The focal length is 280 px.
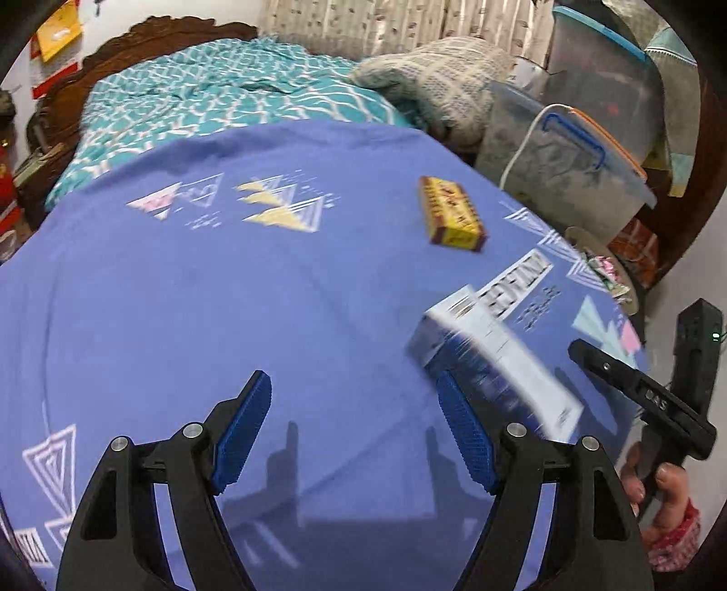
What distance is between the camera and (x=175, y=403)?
5.63 inches

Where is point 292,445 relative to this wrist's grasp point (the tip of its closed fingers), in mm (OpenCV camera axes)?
(-37, 46, 13)

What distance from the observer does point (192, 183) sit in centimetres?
30.8

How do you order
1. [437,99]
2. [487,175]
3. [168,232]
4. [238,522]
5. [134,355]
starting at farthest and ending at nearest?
[487,175] → [437,99] → [168,232] → [134,355] → [238,522]

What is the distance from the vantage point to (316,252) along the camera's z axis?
0.795ft

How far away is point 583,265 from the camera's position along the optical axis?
309mm

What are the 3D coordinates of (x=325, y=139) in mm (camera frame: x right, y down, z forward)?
(-53, -284, 417)

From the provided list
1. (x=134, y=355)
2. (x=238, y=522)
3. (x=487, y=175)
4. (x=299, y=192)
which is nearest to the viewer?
(x=238, y=522)

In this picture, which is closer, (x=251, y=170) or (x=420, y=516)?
(x=420, y=516)

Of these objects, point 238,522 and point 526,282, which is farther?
point 526,282

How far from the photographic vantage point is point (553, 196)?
485 mm

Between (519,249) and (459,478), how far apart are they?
10.97 inches

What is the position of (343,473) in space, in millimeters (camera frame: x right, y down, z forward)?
(-7, 96, 138)

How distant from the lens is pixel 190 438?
65 millimetres

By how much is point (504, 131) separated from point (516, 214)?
0.993 feet

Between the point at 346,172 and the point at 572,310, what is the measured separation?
0.341m

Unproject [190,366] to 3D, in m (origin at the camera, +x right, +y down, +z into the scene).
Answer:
(-0.112, 0.041, 0.161)

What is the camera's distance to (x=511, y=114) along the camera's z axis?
44.5cm

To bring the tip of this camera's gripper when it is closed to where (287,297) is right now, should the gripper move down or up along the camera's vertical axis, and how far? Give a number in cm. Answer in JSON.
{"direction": "up", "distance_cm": 4.1}

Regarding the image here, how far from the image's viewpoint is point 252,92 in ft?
2.344

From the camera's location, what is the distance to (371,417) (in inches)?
6.36

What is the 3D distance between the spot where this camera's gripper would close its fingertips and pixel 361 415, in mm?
45

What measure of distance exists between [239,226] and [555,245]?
0.419 m

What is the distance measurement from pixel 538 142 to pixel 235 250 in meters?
0.625

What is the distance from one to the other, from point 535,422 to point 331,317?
0.154 metres

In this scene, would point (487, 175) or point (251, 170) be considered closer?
point (251, 170)

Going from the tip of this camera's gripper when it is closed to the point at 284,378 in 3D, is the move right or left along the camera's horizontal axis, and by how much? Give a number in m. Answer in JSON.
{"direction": "left", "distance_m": 0.045}
